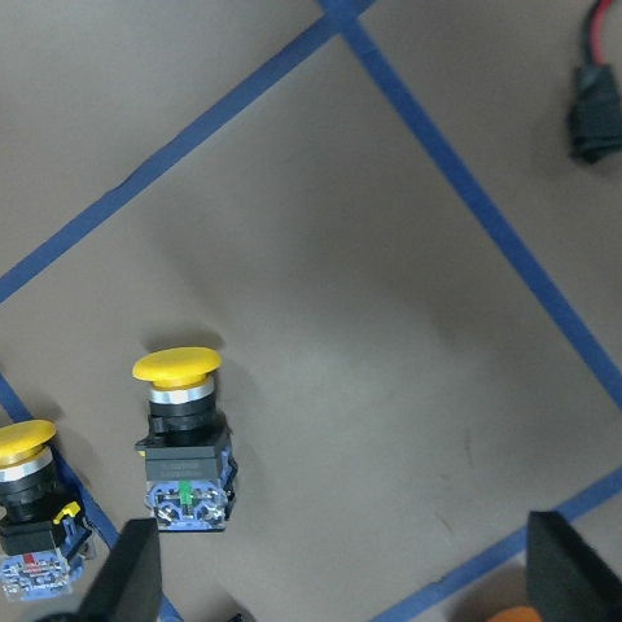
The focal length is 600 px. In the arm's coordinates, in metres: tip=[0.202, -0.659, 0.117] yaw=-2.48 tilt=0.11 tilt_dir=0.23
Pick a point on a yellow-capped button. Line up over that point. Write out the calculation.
Yellow-capped button: at (179, 368)
Spot straight below the gripper: (346, 417)
Gap right in the picture ≈ -0.070 m
Gap up in the picture ≈ 0.029 m
Picture right, in the arm's axes = (cos(yaw), sin(yaw)) = (cos(-2.48), sin(-2.48)) = (-0.789, -0.614)
Picture up, in the arm's axes = (-sin(yaw), cos(yaw)) = (0.614, -0.789)
Move = gap right × picture right + gap up × picture up = -0.070 × (-0.789, -0.614) + 0.029 × (0.614, -0.789) = (0.073, 0.020) m
Target = tip + move = (0.202, -0.659) + (0.073, 0.020) = (0.275, -0.639) m
Length of the move = √(0.073² + 0.020²) = 0.076 m
Lined up already (within 0.02 m)? 0.076 ≥ 0.02, so no
